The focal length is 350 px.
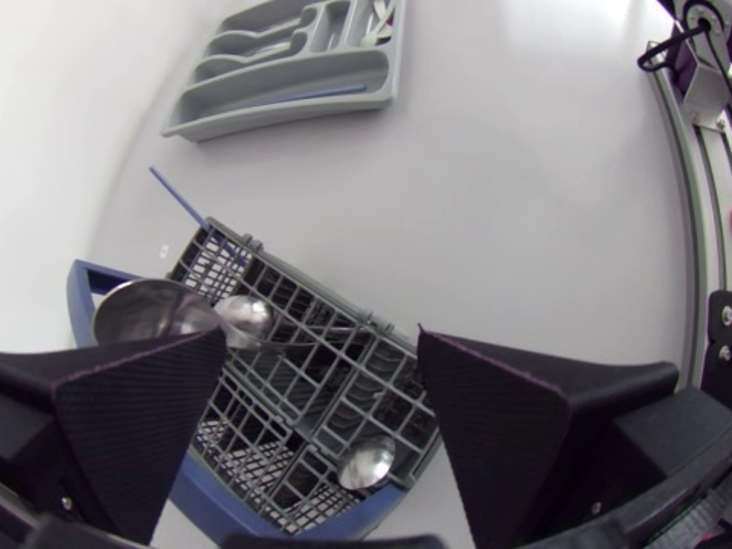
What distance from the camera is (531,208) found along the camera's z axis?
0.276 metres

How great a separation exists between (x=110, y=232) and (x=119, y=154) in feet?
0.607

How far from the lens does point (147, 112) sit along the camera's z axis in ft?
1.945

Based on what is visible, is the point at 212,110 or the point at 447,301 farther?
the point at 212,110

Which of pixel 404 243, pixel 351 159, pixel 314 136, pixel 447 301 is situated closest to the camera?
pixel 447 301

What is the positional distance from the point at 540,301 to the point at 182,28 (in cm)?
93.3

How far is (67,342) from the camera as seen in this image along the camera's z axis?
497 mm

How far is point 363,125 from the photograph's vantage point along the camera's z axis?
360 millimetres

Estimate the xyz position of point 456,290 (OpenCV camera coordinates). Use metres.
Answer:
(0.076, 0.014, 0.284)

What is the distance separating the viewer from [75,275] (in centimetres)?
15.6

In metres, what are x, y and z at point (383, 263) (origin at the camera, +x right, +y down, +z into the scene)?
(0.016, -0.010, 0.313)

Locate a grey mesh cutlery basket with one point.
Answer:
[314,359]

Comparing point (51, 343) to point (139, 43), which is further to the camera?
point (139, 43)

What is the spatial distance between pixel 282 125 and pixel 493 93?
262 mm

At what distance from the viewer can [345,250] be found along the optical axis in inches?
12.98

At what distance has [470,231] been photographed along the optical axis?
292 mm

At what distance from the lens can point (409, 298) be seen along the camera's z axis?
0.297m

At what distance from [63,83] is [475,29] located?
0.722 meters
